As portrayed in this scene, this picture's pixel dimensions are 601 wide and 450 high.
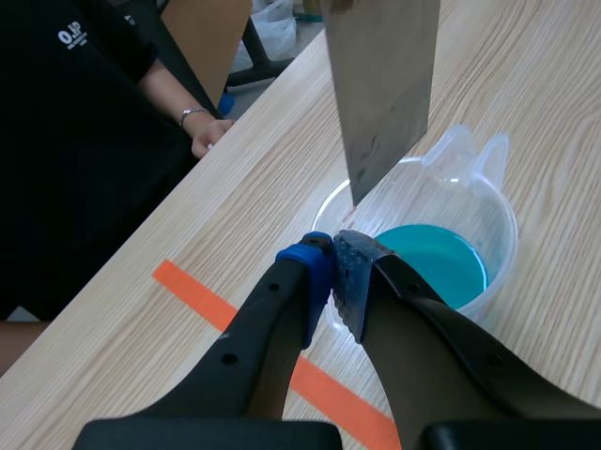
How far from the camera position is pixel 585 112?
28.1 centimetres

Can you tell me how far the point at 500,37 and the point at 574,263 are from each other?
10.06 inches

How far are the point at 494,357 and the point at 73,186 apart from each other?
54.2 cm

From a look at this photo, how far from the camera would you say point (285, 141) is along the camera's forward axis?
0.377m

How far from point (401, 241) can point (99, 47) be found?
53.6cm

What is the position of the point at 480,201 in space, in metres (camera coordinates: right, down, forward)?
(0.088, -0.016, 0.183)

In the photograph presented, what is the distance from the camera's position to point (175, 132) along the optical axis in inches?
24.45

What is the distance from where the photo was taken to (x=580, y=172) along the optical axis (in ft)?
0.835

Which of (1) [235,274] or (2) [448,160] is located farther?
(1) [235,274]

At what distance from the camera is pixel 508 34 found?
0.360 metres

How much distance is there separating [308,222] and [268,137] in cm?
13.1

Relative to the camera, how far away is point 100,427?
44 mm

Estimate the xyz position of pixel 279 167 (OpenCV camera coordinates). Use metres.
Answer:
(-0.023, -0.064, 0.359)

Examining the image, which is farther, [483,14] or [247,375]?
[483,14]

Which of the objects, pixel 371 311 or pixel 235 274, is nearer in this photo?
pixel 371 311

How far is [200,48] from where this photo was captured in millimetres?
1112

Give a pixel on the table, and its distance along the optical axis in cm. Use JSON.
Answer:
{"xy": [235, 187], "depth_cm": 36.4}

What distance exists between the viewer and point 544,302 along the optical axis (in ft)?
0.711
